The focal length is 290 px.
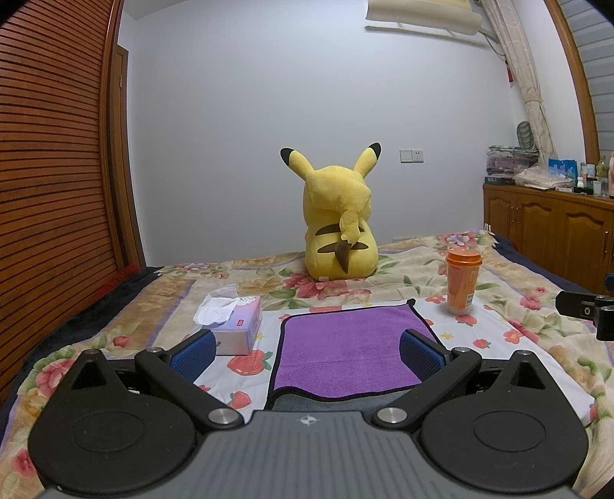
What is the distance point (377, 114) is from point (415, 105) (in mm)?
292

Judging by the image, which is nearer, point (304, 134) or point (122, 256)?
point (122, 256)

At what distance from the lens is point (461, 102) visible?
158.1 cm

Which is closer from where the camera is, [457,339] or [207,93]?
[457,339]

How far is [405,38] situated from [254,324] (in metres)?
2.094

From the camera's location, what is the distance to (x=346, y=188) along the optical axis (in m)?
0.782

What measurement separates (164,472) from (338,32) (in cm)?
215.2

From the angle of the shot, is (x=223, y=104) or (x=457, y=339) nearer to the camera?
(x=457, y=339)

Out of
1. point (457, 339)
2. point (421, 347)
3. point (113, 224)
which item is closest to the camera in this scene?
point (421, 347)

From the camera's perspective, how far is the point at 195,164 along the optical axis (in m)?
1.678

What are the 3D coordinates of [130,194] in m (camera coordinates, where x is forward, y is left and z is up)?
(1.631, 1.231, 0.489)

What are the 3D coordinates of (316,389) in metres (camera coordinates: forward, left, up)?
(0.380, -0.009, -0.176)

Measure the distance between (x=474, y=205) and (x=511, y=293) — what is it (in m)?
1.437

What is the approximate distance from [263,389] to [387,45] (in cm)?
209.6

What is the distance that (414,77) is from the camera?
154.5 centimetres

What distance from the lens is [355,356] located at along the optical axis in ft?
1.480

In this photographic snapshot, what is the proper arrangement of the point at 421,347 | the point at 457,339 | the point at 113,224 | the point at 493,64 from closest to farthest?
the point at 421,347
the point at 457,339
the point at 113,224
the point at 493,64

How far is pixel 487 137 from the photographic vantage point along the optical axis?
164.1 cm

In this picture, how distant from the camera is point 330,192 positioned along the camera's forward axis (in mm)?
783

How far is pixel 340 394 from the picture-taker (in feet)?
1.192

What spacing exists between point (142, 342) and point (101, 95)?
2.805 feet

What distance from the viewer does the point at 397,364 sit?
0.414 metres

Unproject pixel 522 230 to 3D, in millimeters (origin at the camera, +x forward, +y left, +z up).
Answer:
(1395, -1304, 216)
